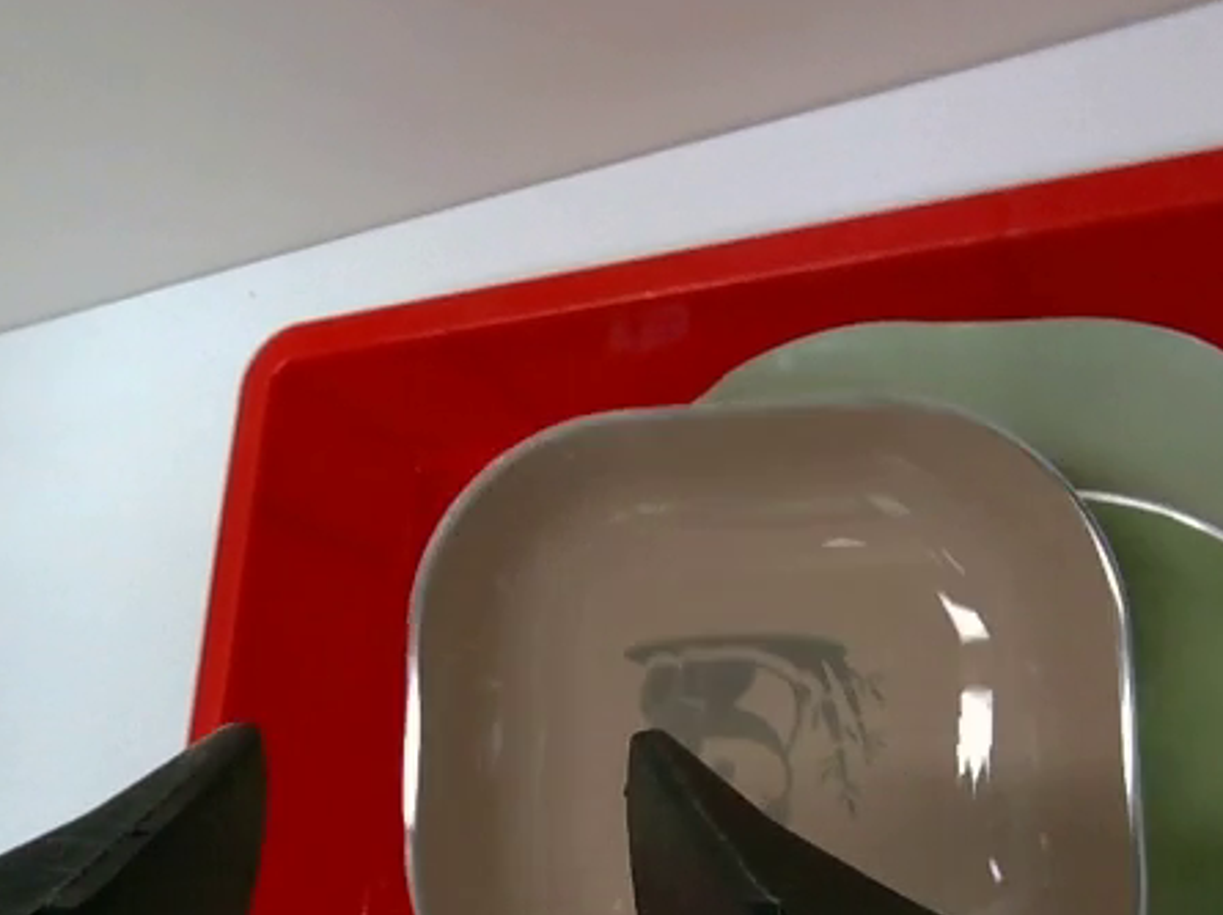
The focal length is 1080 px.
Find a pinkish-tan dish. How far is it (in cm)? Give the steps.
Pixel: (762, 707)
Opposite edges: (406, 778), (1132, 729)
Apparent size = √((1132 - 406)² + (778 - 729)²) = 728 px
Actual size ≈ 14.3 cm
Depth = focal length × actual size / apparent size = 1080 × 14.3 / 728 = 21.2 cm
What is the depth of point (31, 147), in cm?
39.9
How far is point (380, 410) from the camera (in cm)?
34.9
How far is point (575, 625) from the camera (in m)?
0.25
